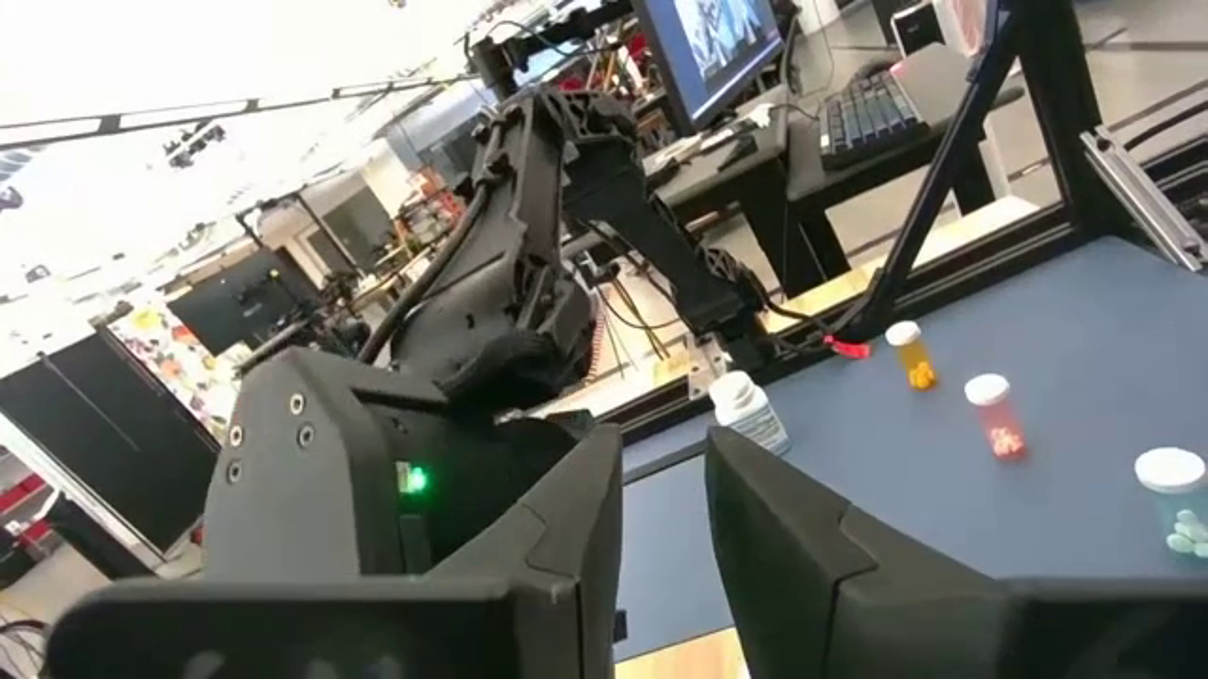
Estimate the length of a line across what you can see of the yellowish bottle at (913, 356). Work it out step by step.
Actual span ≈ 6.5 cm
Edges: (897, 323), (929, 387)
Apparent span = √((929 − 897)² + (387 − 323)²) = 72 px
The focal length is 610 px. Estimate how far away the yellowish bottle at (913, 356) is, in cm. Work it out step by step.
Depth = focal length × actual span ÷ apparent span = 610 × 6.5 ÷ 72 = 55.1 cm
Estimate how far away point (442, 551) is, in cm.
15.2
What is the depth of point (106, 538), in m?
3.852
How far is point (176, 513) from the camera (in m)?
4.170
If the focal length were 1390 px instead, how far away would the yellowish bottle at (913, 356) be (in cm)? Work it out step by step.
Depth = focal length × actual span ÷ apparent span = 1390 × 6.5 ÷ 72 = 125.5 cm
